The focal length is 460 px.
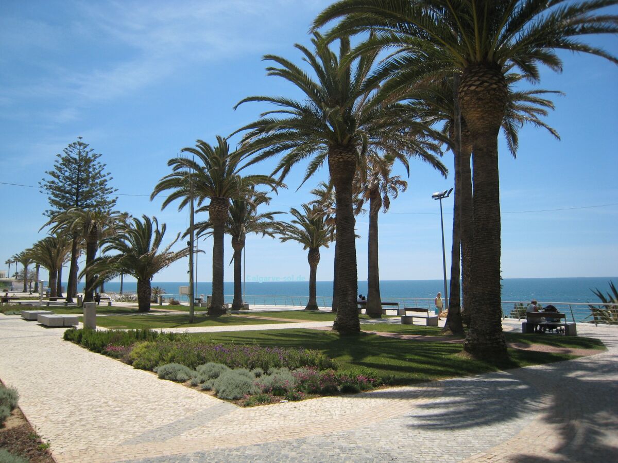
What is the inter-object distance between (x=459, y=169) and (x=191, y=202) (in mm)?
12302

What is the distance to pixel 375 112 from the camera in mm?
15641

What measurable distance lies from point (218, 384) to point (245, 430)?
2.30 meters

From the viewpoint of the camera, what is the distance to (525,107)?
731 inches

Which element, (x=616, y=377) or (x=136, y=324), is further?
(x=136, y=324)

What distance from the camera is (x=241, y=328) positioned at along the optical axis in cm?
1788

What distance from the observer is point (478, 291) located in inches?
420

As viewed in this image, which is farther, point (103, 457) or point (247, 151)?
point (247, 151)

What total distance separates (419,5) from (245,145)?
7.66 meters

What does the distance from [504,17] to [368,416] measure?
8922mm

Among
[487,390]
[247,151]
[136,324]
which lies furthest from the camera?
[136,324]

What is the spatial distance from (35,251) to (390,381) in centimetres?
5310

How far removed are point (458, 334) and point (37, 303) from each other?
107 ft

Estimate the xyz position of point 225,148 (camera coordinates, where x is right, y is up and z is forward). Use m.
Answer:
(-4.79, 4.73, 26.23)

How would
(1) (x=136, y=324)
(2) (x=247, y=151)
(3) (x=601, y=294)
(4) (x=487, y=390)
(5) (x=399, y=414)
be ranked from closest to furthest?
(5) (x=399, y=414) → (4) (x=487, y=390) → (2) (x=247, y=151) → (1) (x=136, y=324) → (3) (x=601, y=294)

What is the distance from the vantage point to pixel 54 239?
161ft

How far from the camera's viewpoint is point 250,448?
5.00 m

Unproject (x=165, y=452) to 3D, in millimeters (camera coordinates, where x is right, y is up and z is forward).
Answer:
(-1539, -2371, 4906)

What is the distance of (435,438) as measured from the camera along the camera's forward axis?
209 inches

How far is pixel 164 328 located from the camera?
17.9 meters

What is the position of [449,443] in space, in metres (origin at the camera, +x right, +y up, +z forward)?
(1.57, -2.37, 5.14)

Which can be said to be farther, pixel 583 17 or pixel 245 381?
pixel 583 17

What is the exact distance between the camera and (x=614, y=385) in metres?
7.88
